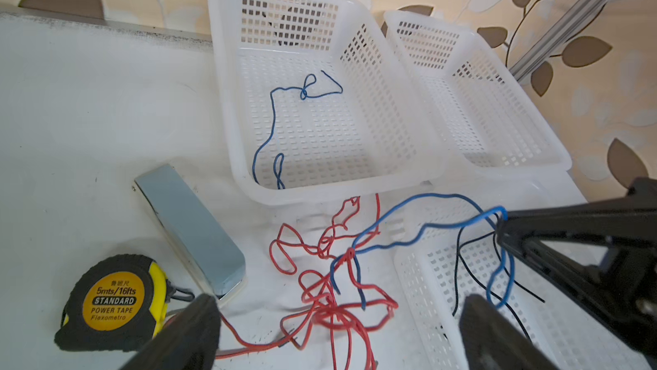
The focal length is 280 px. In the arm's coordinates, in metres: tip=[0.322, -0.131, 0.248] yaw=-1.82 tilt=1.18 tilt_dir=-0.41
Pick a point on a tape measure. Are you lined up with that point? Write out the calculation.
Tape measure: pixel (116, 307)
Going straight down, the gripper lands at: (249, 368)
Error right in the picture ≈ -0.117 m
Error up in the picture ≈ 0.034 m
Picture right, in the arm's axes = (cos(yaw), sin(yaw)) = (cos(-1.82), sin(-1.82)) = (-0.247, -0.969)
Picture up, in the arm's axes = (-sin(yaw), cos(yaw)) = (0.969, -0.247)
Move = error right × picture right + error up × picture up = -0.117 × (-0.247, -0.969) + 0.034 × (0.969, -0.247) = (0.062, 0.105) m
Goal = tip + move = (0.322, -0.131) + (0.062, 0.105) = (0.384, -0.026) m
Length of the move = √(0.062² + 0.105²) = 0.122 m
Lined up (within 0.02 m)? 0.122 ≥ 0.02, so no
